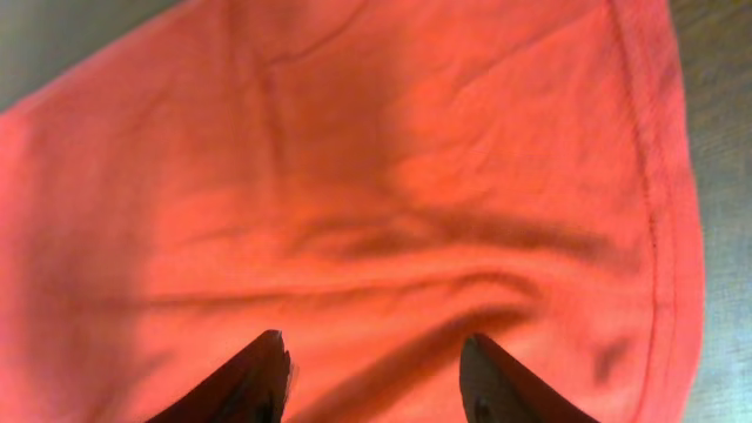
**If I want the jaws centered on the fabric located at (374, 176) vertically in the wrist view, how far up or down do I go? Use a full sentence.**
Looking through the wrist camera, the vertical separation between the gripper's forward line and the fabric located at (374, 176) is 0.6 inches up.

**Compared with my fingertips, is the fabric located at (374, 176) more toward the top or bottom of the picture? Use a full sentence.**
The fabric located at (374, 176) is closer to the top edge than the fingertips.

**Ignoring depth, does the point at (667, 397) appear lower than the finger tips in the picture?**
Yes.

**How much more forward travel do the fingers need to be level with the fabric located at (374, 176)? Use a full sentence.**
Ignoring sideways offset, the fabric located at (374, 176) is ahead of the fingertips along the gripper's pointing direction by 3.3 inches.

